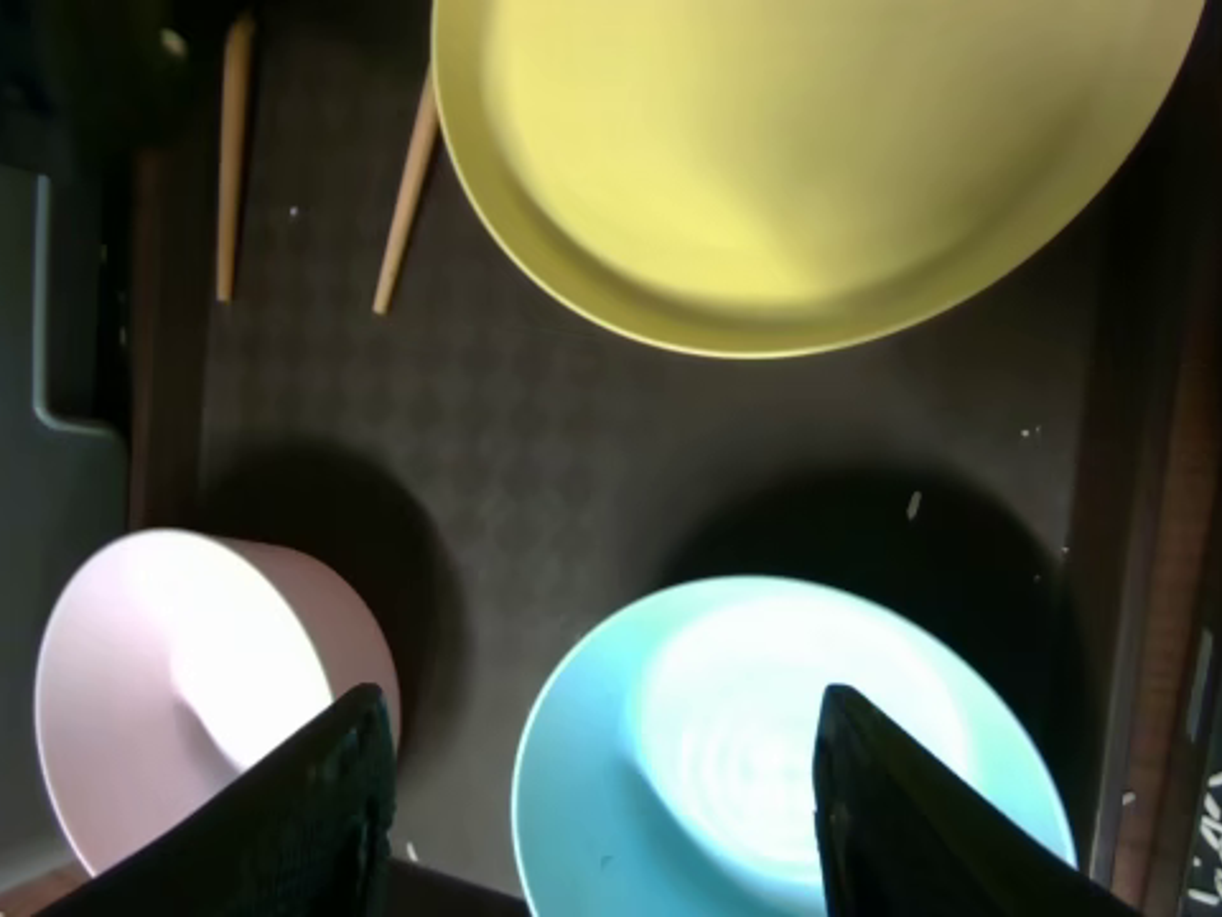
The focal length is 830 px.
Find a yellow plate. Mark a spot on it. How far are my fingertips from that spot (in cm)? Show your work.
Where the fingertips would meet: at (591, 758), depth ≈ 9.5 cm
Yellow plate: at (767, 174), depth ≈ 21.6 cm
Ahead = object depth - fingertip depth = 21.6 - 9.5 = 12.1 cm
Right of the fingertips ≈ 4.6 cm
Down from the fingertips ≈ -10.8 cm
Total distance = √(ahead² + right² + down²) = √(12.1² + 4.6² + (-10.8)²) = 16.9 cm
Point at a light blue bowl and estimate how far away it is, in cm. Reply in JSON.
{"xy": [627, 852], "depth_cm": 21.8}
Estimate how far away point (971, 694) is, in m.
0.175
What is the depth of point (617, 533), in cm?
23.6
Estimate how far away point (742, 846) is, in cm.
22.3
